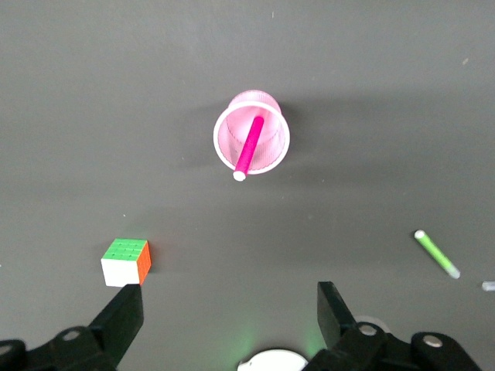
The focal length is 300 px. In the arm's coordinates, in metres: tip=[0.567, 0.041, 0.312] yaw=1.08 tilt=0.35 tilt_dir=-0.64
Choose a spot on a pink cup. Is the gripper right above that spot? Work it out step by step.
Pink cup: at (265, 154)
Spot straight below the gripper: (250, 162)
Offset right in the image ≈ 0.018 m
Offset up in the image ≈ -0.005 m, after correcting for the viewing angle (in raw pixels, the point is above the landing spot)
Image right, in the arm's axes = (cos(yaw), sin(yaw)) = (cos(1.08), sin(1.08)) = (0.471, 0.882)
Image up, in the arm's axes = (-sin(yaw), cos(yaw)) = (-0.882, 0.471)
Move = offset right · image right + offset up · image up = 0.018 · (0.471, 0.882) + (-0.005) · (-0.882, 0.471) = (0.013, 0.014) m
Goal = tip + move = (0.567, 0.041) + (0.013, 0.014) = (0.580, 0.055) m
Length of the move = √(0.013² + 0.014²) = 0.019 m
Lined up (within 0.02 m)? 0.019 < 0.02, so yes
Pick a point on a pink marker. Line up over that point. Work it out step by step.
Pink marker: at (251, 141)
Spot straight below the gripper: (250, 162)
Offset right in the image ≈ 0.000 m
Offset up in the image ≈ 0.019 m
Image right, in the arm's axes = (cos(yaw), sin(yaw)) = (cos(1.08), sin(1.08)) = (0.471, 0.882)
Image up, in the arm's axes = (-sin(yaw), cos(yaw)) = (-0.882, 0.471)
Move = offset right · image right + offset up · image up = 0.000 · (0.471, 0.882) + 0.019 · (-0.882, 0.471) = (-0.017, 0.009) m
Goal = tip + move = (0.567, 0.041) + (-0.017, 0.009) = (0.550, 0.050) m
Length of the move = √((-0.017)² + 0.009²) = 0.019 m
Lined up before moving (within 0.02 m)? 0.019 < 0.02, so yes
